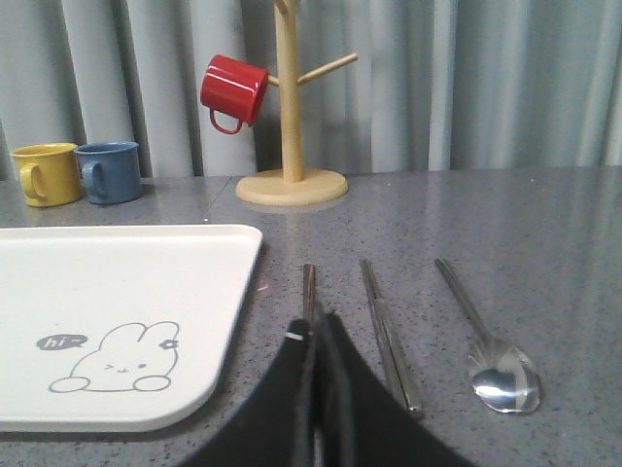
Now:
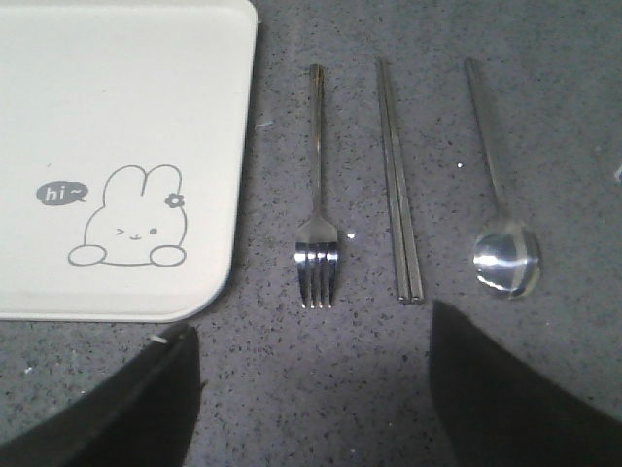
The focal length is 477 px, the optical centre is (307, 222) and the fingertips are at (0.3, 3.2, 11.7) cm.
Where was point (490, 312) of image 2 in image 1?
[497, 426]
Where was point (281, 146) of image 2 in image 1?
[276, 309]
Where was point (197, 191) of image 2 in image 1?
[192, 337]
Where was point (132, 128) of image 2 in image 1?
[141, 301]
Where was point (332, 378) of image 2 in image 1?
out of view
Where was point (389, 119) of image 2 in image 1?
[373, 289]
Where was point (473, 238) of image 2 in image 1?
[467, 367]
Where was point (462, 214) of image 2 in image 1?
[452, 351]
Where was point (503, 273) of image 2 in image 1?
[504, 393]
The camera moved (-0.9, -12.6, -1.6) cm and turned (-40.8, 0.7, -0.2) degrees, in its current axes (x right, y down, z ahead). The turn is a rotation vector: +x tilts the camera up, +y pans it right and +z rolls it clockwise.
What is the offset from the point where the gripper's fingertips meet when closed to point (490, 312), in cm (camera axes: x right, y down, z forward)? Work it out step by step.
Match in image 1: (497, 426)
Lens distortion: small
With the camera's turn undone = (497, 426) rotated by (40.8, -0.7, 0.2) degrees = (483, 71)
Disparity in y = 71 - 312 = -241 px
Pixels from centre = 71 - 222 = -151 px
Depth = (focal length · move down - pixels from centre · move ahead) / disparity = (477 · (-12.6) - (-151) · (-1.6)) / (-241) = (-6010.2 - 241.6) / (-241) = -6251.8 / (-241) = 25.9 cm
Right of the camera = (x - centre x) · depth / focal length = (490 - 307) · 25.9 / 477 = 9.9 cm
Down from the camera = (y - centre y) · depth / focal length = (312 - 222) · 25.9 / 477 = 4.9 cm
From the fingertips = (right, down, depth) - fingertips = (9.9, 4.9, 25.9) - (0.3, 3.2, 11.7) = (9.6, 1.7, 14.2) cm
Between the fingers? no
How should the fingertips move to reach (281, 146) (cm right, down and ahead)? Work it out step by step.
Match in image 1: (276, 309)
Lens distortion: small
With the camera's turn undone = (276, 309) rotated by (40.8, -0.7, 0.2) degrees = (265, -59)
Disparity in y = -59 - 146 = -205 px
Pixels from centre = -59 - 222 = -281 px
Depth = (focal length · move down - pixels from centre · move ahead) / disparity = (477 · (-12.6) - (-281) · (-1.6)) / (-205) = (-6010.2 - 449.6) / (-205) = -6459.8 / (-205) = 31.5 cm
Right of the camera = (x - centre x) · depth / focal length = (281 - 307) · 31.5 / 477 = -1.7 cm
Down from the camera = (y - centre y) · depth / focal length = (146 - 222) · 31.5 / 477 = -5.0 cm
From the fingertips = (right, down, depth) - fingertips = (-1.7, -5.0, 31.5) - (0.3, 3.2, 11.7) = (-2.0, -8.2, 19.8) cm
Between the fingers? no
